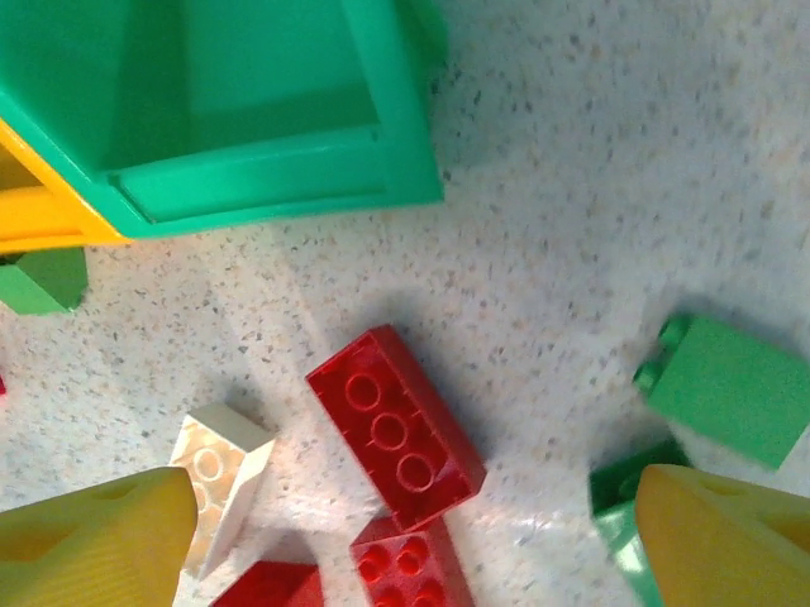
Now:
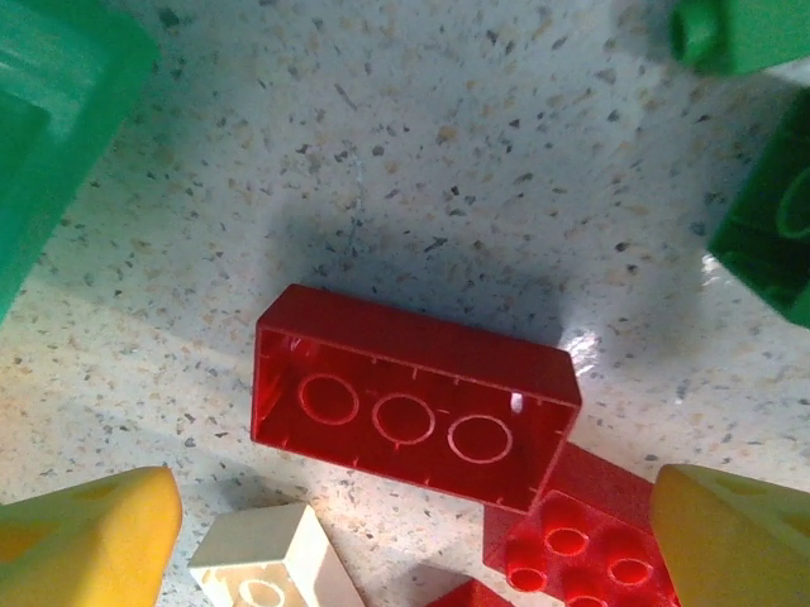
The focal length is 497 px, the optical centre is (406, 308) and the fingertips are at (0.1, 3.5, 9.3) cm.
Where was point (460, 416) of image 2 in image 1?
[416, 452]
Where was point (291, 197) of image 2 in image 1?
[425, 287]
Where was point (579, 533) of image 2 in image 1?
[419, 564]
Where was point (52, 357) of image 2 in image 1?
[222, 244]
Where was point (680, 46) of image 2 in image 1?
[636, 376]
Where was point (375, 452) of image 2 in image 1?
[358, 435]
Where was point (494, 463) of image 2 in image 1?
[410, 491]
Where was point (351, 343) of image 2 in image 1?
[399, 375]
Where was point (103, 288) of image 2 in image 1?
[289, 240]
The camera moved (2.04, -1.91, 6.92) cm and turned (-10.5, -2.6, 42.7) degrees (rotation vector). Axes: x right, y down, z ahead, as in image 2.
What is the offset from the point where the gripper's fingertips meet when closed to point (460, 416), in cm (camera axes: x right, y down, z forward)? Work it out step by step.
Match in image 1: (416, 452)
Lens distortion: small
With the camera's turn undone = (416, 452) rotated by (10.5, 2.6, -42.7) degrees = (497, 314)
Disparity in y = 314 − 416 = -102 px
Pixels from centre = 314 − 308 = 6 px
Depth = (focal length × move down − pixels from centre × move ahead) / disparity = (497 × (-1.91) − 6 × 6.92) / (-102) = (-949.27 − 41.52) / (-102) = -990.79 / (-102) = 9.7 cm
Right of the camera = (x − centre x) × depth / focal length = (460 − 406) × 9.7 / 497 = 1.1 cm
Down from the camera = (y − centre y) × depth / focal length = (416 − 308) × 9.7 / 497 = 2.1 cm
Offset = (right, down, depth) − fingertips = (1.1, 2.1, 9.7) − (0.1, 3.5, 9.3) = (1.0, -1.4, 0.4) cm
Between the fingers? maybe
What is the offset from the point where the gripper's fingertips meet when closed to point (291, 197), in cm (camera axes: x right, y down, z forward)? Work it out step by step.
Match in image 1: (425, 287)
Lens distortion: small
With the camera's turn undone = (425, 287) rotated by (10.5, 2.6, -42.7) degrees = (393, 186)
Disparity in x = 393 − 291 = 102 px
Pixels from centre = 393 − 406 = -13 px
Depth = (focal length × move right − pixels from centre × move ahead) / disparity = (497 × 2.04 − (-13) × 6.92) / 102 = (1013.88 − (-89.96)) / 102 = 1103.84 / 102 = 10.8 cm
Right of the camera = (x − centre x) × depth / focal length = (291 − 406) × 10.8 / 497 = -2.5 cm
Down from the camera = (y − centre y) × depth / focal length = (197 − 308) × 10.8 / 497 = -2.4 cm
Offset = (right, down, depth) − fingertips = (-2.5, -2.4, 10.8) − (0.1, 3.5, 9.3) = (-2.6, -5.9, 1.5) cm
Between the fingers? no
